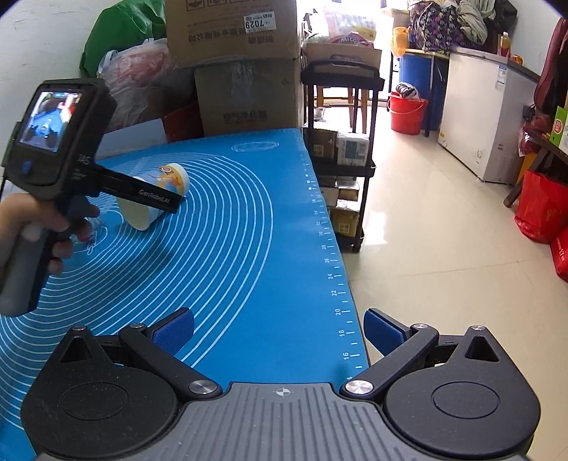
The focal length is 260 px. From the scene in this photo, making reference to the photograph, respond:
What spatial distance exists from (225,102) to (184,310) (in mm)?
583

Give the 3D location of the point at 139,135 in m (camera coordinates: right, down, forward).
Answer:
(-0.349, -0.273, 0.529)

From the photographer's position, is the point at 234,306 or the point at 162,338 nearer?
the point at 162,338

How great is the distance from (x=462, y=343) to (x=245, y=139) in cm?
53.5

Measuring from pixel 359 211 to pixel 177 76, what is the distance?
681mm

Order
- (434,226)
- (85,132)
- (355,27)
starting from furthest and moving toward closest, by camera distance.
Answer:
(434,226)
(355,27)
(85,132)

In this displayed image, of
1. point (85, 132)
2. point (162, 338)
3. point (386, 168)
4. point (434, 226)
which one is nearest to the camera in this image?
point (162, 338)

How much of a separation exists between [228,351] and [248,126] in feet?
1.828

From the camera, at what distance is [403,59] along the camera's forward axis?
1.713 meters

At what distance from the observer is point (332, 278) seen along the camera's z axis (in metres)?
0.232

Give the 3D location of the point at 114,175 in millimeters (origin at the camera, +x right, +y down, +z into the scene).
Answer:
(-152, -65, 196)

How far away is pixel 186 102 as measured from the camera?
0.622 metres

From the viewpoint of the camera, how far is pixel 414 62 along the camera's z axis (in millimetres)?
1612

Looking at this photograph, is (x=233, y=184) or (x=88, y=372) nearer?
(x=88, y=372)

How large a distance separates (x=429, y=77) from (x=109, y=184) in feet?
7.765

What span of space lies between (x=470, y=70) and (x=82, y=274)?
212.4 cm

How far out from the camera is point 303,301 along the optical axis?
0.216m

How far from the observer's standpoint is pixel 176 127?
56.2cm

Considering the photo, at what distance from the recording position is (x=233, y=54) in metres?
0.411

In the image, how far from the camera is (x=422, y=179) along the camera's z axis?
133.1 centimetres

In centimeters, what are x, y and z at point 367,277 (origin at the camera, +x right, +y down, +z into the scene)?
(27.8, 9.7, 85.6)

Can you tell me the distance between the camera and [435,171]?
141.5 cm

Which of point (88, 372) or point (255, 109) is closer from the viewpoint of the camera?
point (88, 372)
